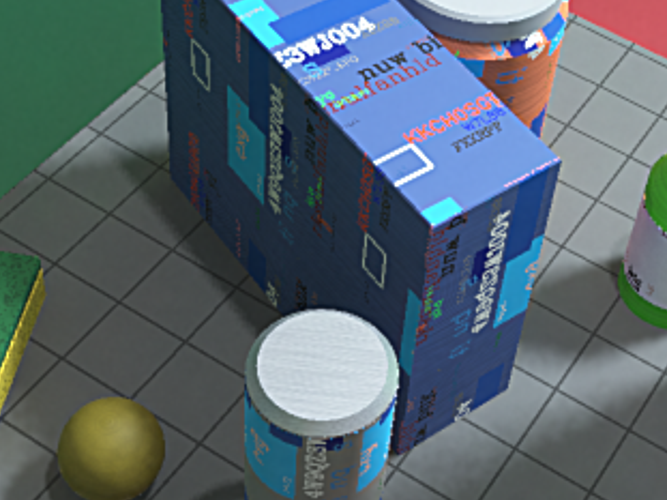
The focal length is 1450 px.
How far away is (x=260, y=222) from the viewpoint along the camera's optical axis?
659 mm

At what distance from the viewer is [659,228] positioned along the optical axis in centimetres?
64.6

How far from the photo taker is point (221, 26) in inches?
23.65

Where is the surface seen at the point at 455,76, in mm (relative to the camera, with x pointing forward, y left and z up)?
(569, -48, 68)

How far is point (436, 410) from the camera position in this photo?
0.632m

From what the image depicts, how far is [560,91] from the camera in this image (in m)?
0.789

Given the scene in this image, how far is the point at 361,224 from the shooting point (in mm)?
569

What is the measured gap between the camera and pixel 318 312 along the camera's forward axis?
0.523m

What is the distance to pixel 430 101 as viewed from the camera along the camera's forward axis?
1.834 feet

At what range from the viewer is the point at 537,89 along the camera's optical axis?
0.639m
